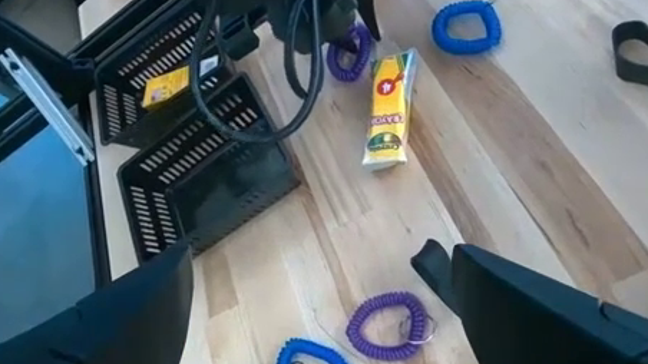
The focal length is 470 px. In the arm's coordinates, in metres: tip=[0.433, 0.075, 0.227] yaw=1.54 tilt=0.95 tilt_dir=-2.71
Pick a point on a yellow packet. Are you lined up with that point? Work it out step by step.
Yellow packet: pixel (394, 68)
Where the gripper would land if it went straight down: (502, 352)
Error right in the image ≈ -0.035 m
Error up in the image ≈ 0.212 m
Image right, in the arm's axes = (cos(yaw), sin(yaw)) = (cos(1.54), sin(1.54)) = (0.031, 1.000)
Image up, in the arm's axes = (-sin(yaw), cos(yaw)) = (-1.000, 0.031)
Move = error right × image right + error up × image up = -0.035 × (0.031, 1.000) + 0.212 × (-1.000, 0.031) = (-0.213, -0.028) m
New position = tip + move = (0.433, 0.075) + (-0.213, -0.028) = (0.220, 0.047) m
Distance to move = √((-0.213)² + (-0.028)²) = 0.215 m
Lined up (within 0.02 m)? 0.215 ≥ 0.02, so no
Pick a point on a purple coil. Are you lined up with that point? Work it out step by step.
Purple coil: pixel (394, 298)
Where the gripper would land if it went straight down: (502, 352)
Error right in the image ≈ -0.061 m
Error up in the image ≈ 0.038 m
Image right, in the arm's axes = (cos(yaw), sin(yaw)) = (cos(1.54), sin(1.54)) = (0.031, 1.000)
Image up, in the arm's axes = (-sin(yaw), cos(yaw)) = (-1.000, 0.031)
Move = error right × image right + error up × image up = -0.061 × (0.031, 1.000) + 0.038 × (-1.000, 0.031) = (-0.040, -0.060) m
New position = tip + move = (0.433, 0.075) + (-0.040, -0.060) = (0.393, 0.015) m
Distance to move = √((-0.040)² + (-0.060)²) = 0.072 m
Lined up (within 0.02 m)? 0.072 ≥ 0.02, so no
